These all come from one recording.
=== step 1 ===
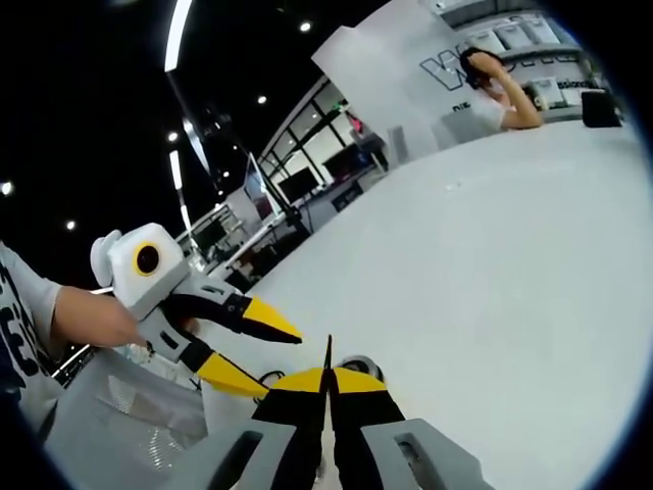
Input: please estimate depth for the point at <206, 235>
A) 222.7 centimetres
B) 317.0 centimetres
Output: B
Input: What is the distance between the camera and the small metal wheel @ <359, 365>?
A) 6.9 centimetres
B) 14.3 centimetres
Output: B
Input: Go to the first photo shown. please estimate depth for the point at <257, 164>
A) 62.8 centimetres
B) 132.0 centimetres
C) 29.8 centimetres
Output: A
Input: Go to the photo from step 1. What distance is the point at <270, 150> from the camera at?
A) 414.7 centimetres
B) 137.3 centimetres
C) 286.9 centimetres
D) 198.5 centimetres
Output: A
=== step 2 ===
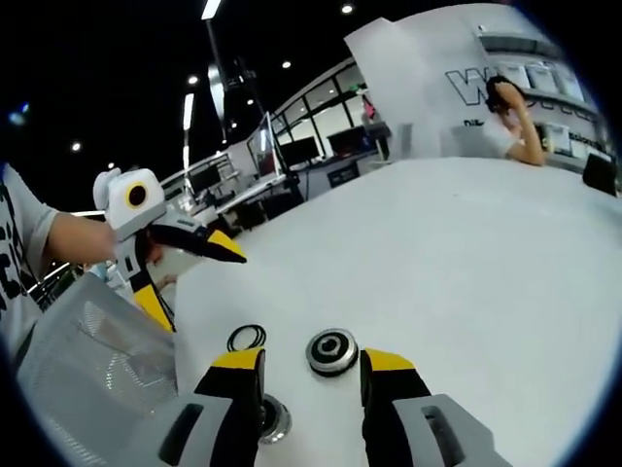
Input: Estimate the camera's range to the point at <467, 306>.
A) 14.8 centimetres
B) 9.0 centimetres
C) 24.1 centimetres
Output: A
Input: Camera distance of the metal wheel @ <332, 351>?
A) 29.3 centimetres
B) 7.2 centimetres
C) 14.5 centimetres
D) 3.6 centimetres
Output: C
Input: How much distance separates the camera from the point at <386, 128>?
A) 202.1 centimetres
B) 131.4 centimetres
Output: A
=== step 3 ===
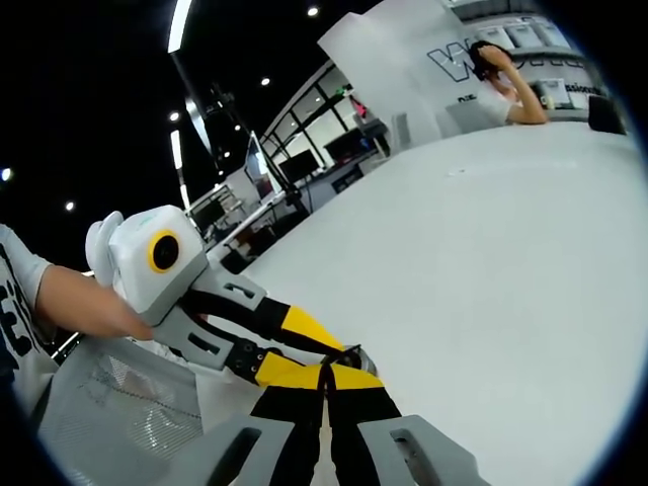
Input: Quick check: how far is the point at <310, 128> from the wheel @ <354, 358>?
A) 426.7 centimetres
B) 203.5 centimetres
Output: A
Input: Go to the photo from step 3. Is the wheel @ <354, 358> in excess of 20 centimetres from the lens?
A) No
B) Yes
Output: A
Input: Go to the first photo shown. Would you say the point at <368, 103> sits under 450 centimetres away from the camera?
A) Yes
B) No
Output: A
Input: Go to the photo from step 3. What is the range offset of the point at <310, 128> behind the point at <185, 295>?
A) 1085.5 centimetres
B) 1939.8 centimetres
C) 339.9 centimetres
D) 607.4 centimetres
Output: C
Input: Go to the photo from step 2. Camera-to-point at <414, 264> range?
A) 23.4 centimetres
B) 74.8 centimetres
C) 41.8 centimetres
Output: A
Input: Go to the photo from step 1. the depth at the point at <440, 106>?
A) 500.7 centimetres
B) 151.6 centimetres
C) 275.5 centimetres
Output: B
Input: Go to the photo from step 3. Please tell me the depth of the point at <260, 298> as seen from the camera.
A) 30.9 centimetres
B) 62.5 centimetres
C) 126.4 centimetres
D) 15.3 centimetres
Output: D
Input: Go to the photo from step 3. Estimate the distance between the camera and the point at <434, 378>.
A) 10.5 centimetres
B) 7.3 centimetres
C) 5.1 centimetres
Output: A
